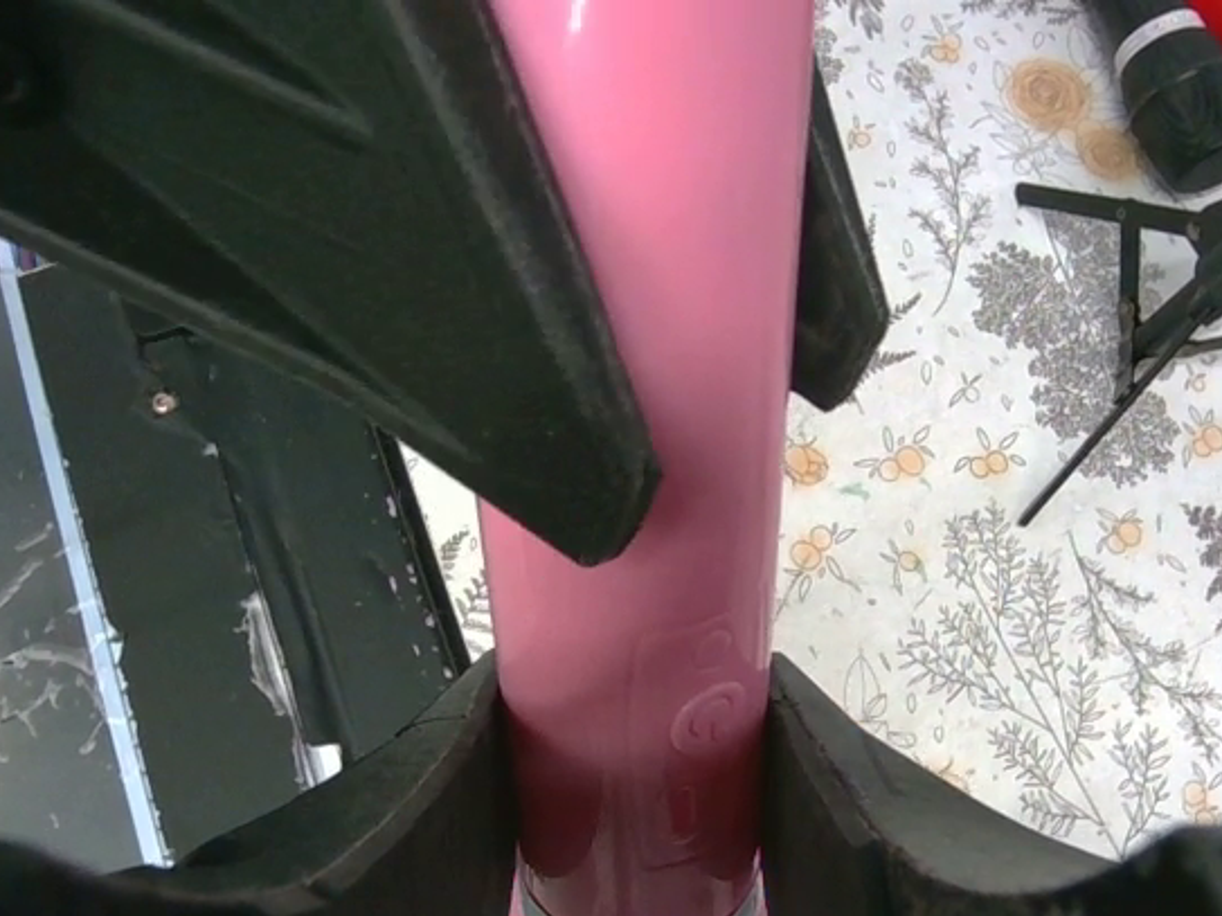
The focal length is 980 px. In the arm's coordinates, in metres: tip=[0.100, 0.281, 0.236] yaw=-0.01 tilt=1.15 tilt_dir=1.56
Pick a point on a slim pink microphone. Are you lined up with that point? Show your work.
Slim pink microphone: at (638, 698)
Where the gripper would land if lowered straight down: (638, 670)
Offset right in the picture ≈ 0.000 m
Offset up in the picture ≈ -0.009 m
Picture right, in the arm's axes = (cos(yaw), sin(yaw)) = (cos(-0.01), sin(-0.01)) = (1.000, -0.010)
Picture up, in the arm's axes = (-sin(yaw), cos(yaw)) = (0.010, 1.000)
Move = offset right × picture right + offset up × picture up = 0.000 × (1.000, -0.010) + (-0.009) × (0.010, 1.000) = (0.000, -0.009) m
Goal = tip + move = (0.100, 0.281) + (0.000, -0.009) = (0.100, 0.272) m
Distance to move = √(0.000² + (-0.009)²) = 0.009 m
Lined up (within 0.02 m)? 0.009 < 0.02, so yes
